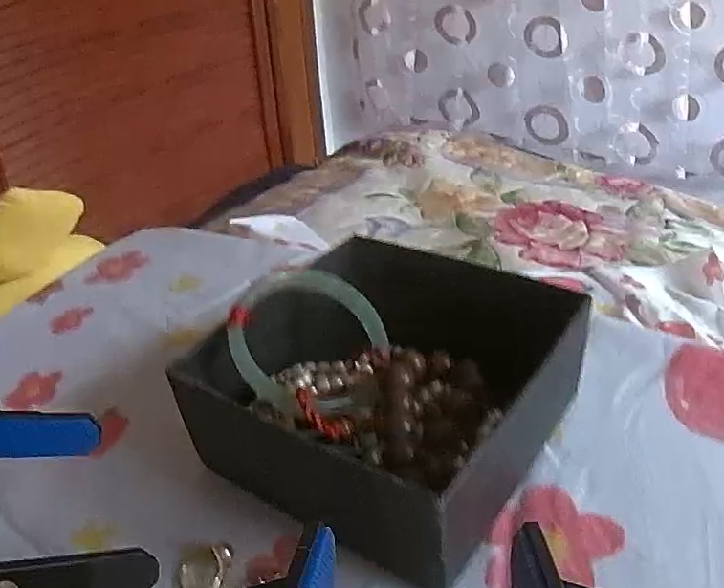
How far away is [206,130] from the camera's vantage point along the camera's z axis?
3.922 ft

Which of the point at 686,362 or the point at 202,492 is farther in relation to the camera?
the point at 686,362

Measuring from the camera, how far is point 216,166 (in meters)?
1.244

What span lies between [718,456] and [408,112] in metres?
2.158

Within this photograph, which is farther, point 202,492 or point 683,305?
point 683,305

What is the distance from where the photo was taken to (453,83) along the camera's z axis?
208.0cm

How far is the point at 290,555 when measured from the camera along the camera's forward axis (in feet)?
0.680

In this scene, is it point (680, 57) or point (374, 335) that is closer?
point (374, 335)

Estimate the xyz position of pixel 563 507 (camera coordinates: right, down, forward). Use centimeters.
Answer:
(7.9, 8.3, 21.1)

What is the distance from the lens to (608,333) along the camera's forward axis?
0.307 metres

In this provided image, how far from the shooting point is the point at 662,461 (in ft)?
0.732

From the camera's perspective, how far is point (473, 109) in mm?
2096

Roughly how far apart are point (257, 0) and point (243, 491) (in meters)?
1.247

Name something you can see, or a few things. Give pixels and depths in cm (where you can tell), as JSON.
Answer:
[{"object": "pale green bangle", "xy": [311, 304]}, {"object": "floral quilt", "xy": [598, 228], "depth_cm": 105.0}, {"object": "black open box", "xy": [330, 486], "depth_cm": 18.6}, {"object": "yellow plush toy", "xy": [31, 231], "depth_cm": 66.2}]

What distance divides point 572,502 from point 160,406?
0.209 meters

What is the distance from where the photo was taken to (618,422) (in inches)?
9.74

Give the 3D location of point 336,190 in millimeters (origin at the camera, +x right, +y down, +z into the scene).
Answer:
(-54, -210, 1183)

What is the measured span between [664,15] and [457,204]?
3.768 ft
